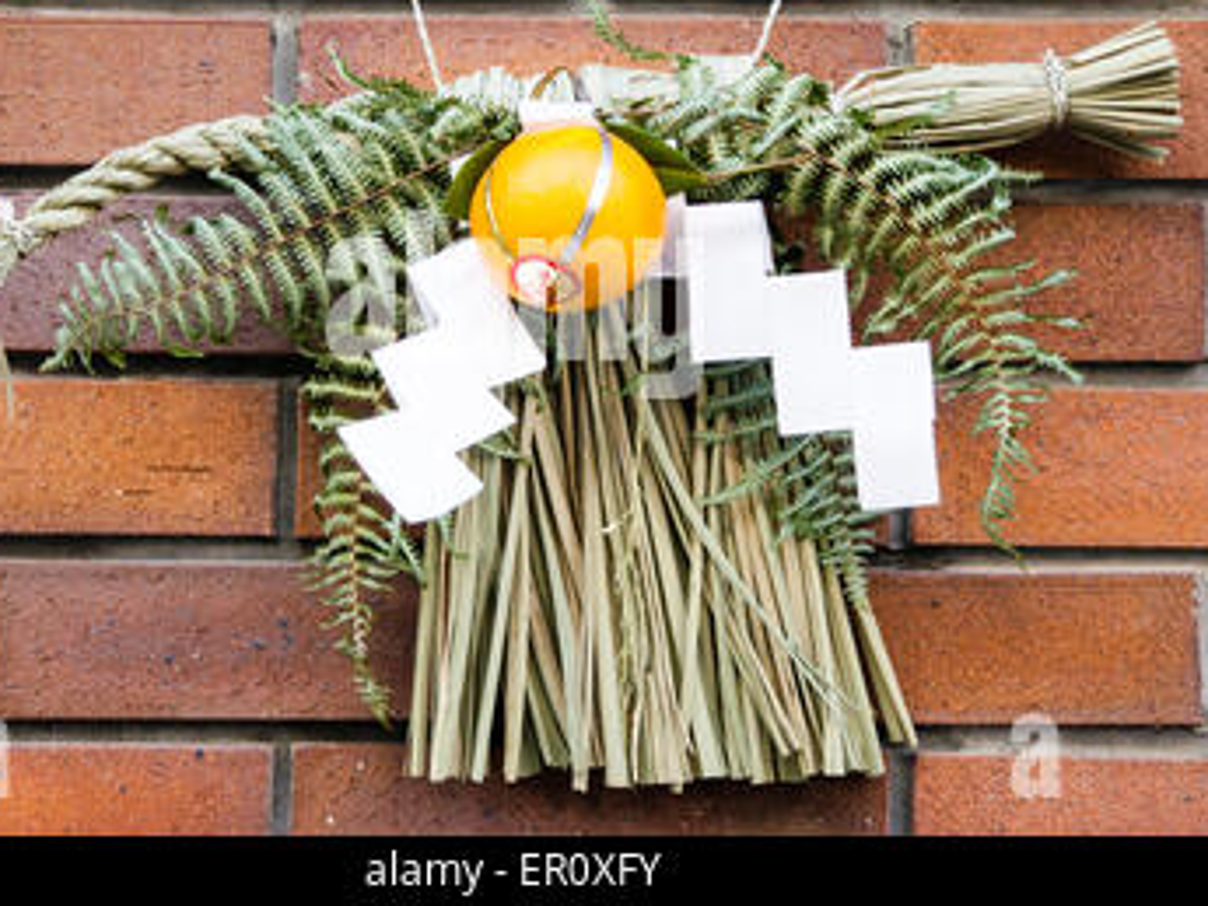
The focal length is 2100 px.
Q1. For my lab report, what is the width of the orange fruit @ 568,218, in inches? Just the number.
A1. 2.7

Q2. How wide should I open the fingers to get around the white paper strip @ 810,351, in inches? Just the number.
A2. 1.5

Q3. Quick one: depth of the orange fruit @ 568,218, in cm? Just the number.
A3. 73.7

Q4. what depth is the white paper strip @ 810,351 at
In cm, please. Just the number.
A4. 79.2

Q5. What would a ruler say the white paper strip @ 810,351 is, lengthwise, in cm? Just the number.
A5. 14.7

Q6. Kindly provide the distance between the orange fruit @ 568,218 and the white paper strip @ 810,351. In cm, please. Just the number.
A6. 11.7

